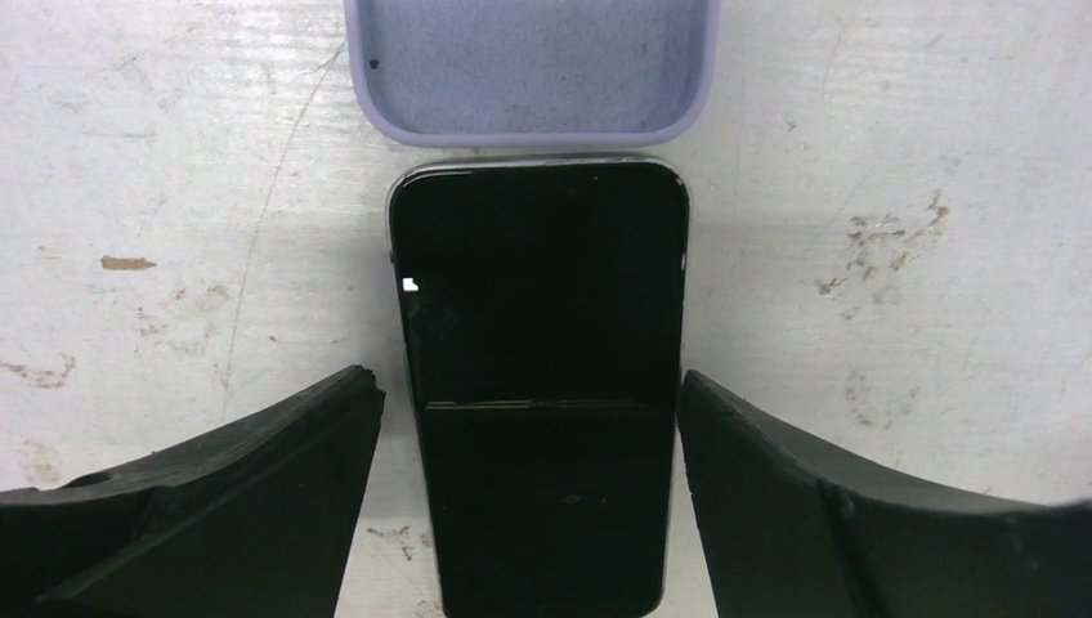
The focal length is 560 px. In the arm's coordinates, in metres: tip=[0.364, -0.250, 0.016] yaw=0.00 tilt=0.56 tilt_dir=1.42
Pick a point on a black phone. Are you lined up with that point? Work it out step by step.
Black phone: at (538, 386)
Spot straight below the gripper: (524, 379)
Error right in the picture ~ 0.004 m
Error up in the picture ~ -0.002 m
Picture right, in the arm's axes = (cos(yaw), sin(yaw)) = (cos(0.00), sin(0.00)) = (1.000, 0.000)
Picture up, in the arm's axes = (-sin(yaw), cos(yaw)) = (0.000, 1.000)
Move = error right * picture right + error up * picture up = 0.004 * (1.000, 0.000) + (-0.002) * (0.000, 1.000) = (0.004, -0.002) m
New position = tip + move = (0.364, -0.250) + (0.004, -0.002) = (0.368, -0.252) m
Length of the move = sqrt(0.004**2 + (-0.002)**2) = 0.004 m
Lined up (within 0.02 m)? 0.004 < 0.02, so yes
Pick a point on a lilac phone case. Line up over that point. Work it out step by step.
Lilac phone case: at (528, 65)
Spot straight below the gripper: (524, 379)
Error right in the picture ~ 0.002 m
Error up in the picture ~ 0.077 m
Picture right, in the arm's axes = (cos(yaw), sin(yaw)) = (cos(0.00), sin(0.00)) = (1.000, 0.000)
Picture up, in the arm's axes = (-sin(yaw), cos(yaw)) = (0.000, 1.000)
Move = error right * picture right + error up * picture up = 0.002 * (1.000, 0.000) + 0.077 * (0.000, 1.000) = (0.002, 0.077) m
New position = tip + move = (0.364, -0.250) + (0.002, 0.077) = (0.366, -0.173) m
Length of the move = sqrt(0.002**2 + 0.077**2) = 0.077 m
Lined up before moving (within 0.02 m)? 0.077 >= 0.02, so no
